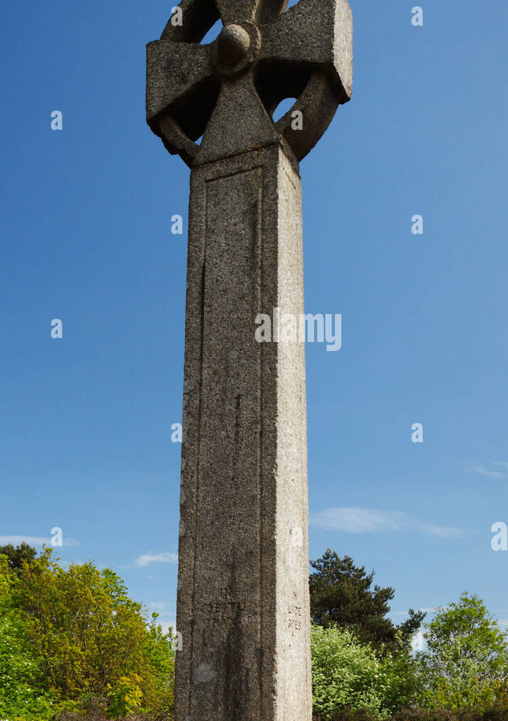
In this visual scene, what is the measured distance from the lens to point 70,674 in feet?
65.4

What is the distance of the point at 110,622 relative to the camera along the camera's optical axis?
2158 cm

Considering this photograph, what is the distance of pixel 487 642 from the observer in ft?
76.2

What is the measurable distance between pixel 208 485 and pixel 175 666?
1.22 m

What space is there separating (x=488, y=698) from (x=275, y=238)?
16.3m

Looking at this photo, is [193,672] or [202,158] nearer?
[193,672]

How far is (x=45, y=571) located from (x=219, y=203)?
68.0ft

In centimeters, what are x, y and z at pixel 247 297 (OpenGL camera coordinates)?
(-5, 47, -578)

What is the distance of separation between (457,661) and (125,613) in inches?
383

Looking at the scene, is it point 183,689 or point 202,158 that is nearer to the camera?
point 183,689

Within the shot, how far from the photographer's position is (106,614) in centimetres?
2159

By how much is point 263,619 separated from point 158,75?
466 centimetres

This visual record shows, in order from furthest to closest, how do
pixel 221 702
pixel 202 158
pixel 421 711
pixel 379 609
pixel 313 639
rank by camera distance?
pixel 379 609, pixel 313 639, pixel 421 711, pixel 202 158, pixel 221 702

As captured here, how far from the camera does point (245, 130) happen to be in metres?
6.24

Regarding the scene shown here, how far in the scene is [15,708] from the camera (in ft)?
43.4

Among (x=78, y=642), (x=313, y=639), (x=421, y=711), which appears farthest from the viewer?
(x=78, y=642)

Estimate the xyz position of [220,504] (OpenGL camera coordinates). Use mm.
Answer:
(-227, -999, -5412)

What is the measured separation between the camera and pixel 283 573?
16.8ft

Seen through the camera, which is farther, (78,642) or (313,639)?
(78,642)

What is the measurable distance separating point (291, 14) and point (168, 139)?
1.46 meters

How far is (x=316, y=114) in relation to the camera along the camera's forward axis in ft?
20.4

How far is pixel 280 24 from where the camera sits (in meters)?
6.36

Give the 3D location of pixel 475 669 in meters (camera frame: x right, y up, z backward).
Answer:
(6.36, -8.86, -21.90)
